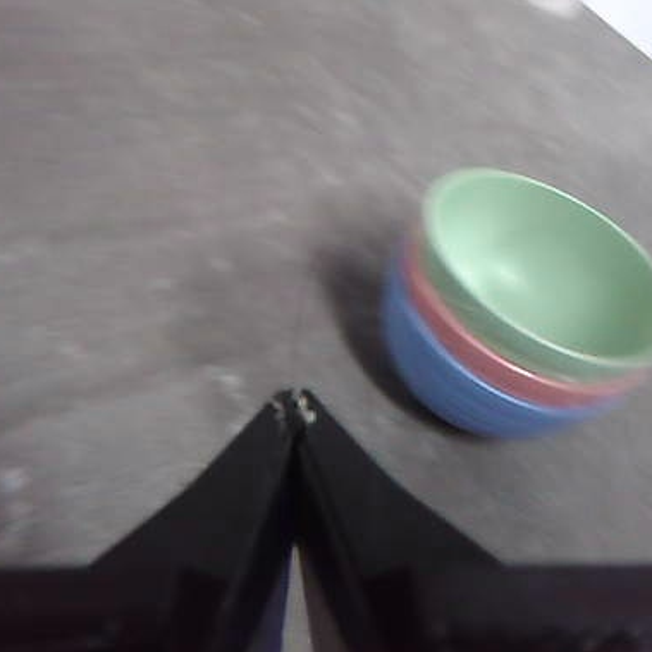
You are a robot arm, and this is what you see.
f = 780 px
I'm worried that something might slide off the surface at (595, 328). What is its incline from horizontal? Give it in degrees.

72 deg

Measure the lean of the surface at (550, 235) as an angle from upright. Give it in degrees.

9 deg

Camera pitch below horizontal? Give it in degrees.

45 deg

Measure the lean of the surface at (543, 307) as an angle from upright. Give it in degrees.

30 deg

